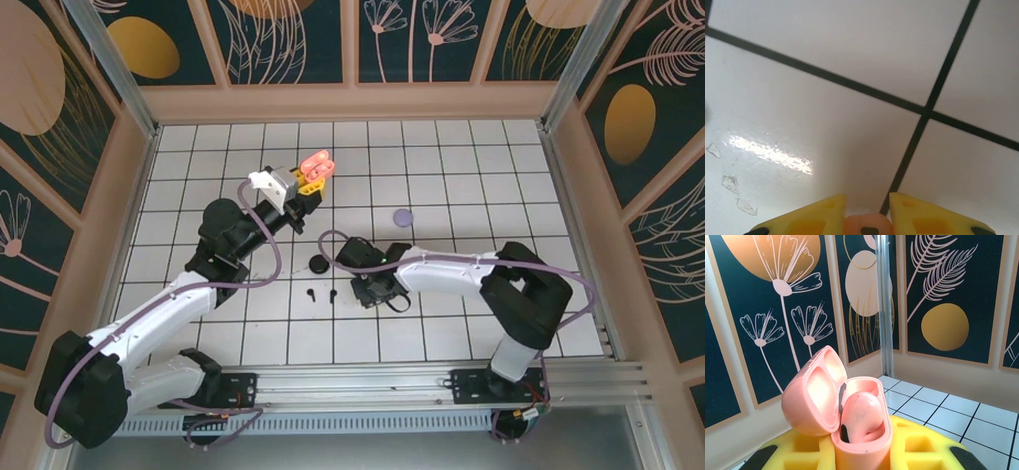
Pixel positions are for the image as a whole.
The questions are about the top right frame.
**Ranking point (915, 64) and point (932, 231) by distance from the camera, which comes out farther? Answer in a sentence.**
Point (915, 64) lies farther out.

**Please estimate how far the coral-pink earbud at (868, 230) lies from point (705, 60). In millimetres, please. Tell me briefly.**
Estimated: 98 mm.

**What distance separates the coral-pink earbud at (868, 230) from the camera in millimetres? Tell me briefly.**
About 87 mm.

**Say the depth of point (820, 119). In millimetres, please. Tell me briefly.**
Maybe 96 mm.

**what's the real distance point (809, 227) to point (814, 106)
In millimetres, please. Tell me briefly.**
48 mm

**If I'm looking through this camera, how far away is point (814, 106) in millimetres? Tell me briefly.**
About 95 mm.

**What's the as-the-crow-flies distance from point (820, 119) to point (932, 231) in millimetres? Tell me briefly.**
61 mm or so.

